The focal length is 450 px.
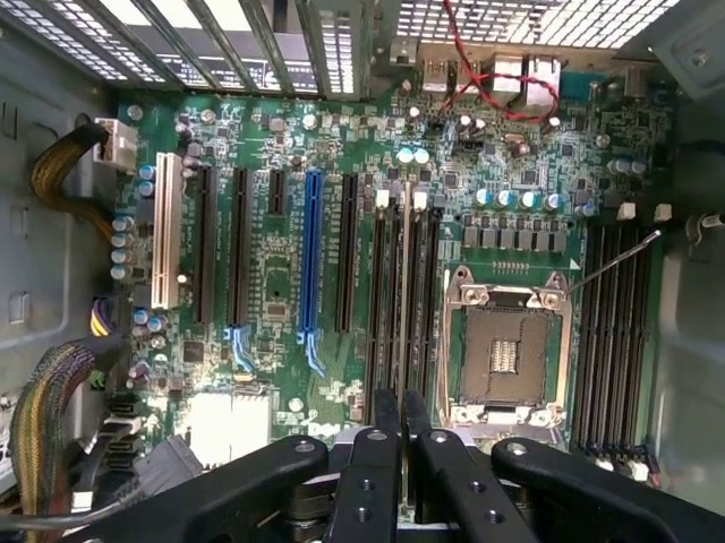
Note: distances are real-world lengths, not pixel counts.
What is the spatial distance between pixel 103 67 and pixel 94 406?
18.4cm

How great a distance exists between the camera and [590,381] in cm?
26.4

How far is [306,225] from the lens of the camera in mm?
248

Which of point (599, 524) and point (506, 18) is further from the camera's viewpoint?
point (506, 18)

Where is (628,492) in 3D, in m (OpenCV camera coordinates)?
(0.051, 0.041, 0.084)

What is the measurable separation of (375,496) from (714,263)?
0.773ft

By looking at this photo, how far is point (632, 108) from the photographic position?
256 millimetres

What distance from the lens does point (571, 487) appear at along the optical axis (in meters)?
0.089

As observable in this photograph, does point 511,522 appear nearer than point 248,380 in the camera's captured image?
Yes

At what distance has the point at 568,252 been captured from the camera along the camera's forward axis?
10.20 inches

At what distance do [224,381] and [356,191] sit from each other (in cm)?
13.3

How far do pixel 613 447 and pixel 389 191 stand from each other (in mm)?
202

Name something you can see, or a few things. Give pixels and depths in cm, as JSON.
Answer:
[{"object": "ram", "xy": [404, 283], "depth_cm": 25.5}, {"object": "CPU socket", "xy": [504, 351], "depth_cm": 26.0}]

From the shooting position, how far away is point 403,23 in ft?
0.667

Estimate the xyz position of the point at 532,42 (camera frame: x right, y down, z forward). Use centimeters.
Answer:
(8.3, -11.3, 21.3)

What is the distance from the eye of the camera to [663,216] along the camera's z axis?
0.782 feet

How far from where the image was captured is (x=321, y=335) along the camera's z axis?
0.259 meters
